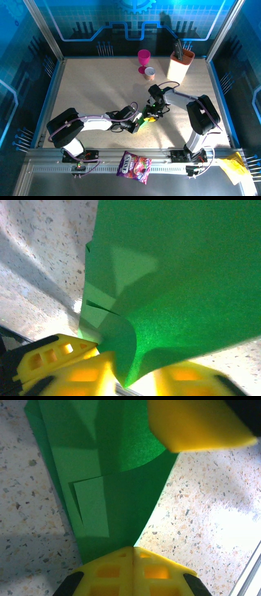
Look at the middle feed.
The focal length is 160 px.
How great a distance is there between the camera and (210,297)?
72 millimetres

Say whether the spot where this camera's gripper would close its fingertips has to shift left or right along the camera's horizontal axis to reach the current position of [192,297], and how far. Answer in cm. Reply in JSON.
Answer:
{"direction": "right", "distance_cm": 2.8}

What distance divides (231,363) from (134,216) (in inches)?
4.31

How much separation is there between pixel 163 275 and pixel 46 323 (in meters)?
0.192

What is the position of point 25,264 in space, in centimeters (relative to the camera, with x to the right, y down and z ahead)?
(-9.6, -3.2, 14.4)

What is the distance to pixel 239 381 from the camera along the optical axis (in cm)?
11.4

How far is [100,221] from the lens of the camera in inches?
3.12

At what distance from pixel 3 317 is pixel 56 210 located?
0.301 metres

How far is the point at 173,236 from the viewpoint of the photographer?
6.7 cm

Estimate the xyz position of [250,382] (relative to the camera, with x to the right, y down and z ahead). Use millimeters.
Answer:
(83, 57, 110)

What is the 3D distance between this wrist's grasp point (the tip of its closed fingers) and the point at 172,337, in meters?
0.026

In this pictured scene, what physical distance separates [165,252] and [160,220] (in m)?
0.014

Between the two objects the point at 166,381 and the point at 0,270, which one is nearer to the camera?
the point at 166,381

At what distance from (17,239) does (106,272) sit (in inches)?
3.40

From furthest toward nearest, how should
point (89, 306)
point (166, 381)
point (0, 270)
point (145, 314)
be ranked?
1. point (0, 270)
2. point (89, 306)
3. point (145, 314)
4. point (166, 381)

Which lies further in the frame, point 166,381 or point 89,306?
point 89,306

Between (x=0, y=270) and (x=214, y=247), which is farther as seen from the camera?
(x=0, y=270)

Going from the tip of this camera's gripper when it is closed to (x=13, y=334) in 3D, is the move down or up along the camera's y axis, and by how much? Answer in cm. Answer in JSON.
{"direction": "down", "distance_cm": 4.1}

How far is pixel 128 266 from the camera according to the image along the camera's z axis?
0.087 m

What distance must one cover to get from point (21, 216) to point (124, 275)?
8.4cm

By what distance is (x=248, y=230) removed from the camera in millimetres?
55

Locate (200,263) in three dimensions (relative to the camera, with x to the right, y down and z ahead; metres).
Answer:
(0.029, -0.015, 0.068)

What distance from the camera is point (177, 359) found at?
78 millimetres

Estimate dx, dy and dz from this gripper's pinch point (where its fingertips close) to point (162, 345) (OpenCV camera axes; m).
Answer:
(0.017, -0.007, 0.001)

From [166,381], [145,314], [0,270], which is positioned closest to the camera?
[166,381]

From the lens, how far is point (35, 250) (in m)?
0.124

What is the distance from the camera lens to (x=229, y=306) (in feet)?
0.226
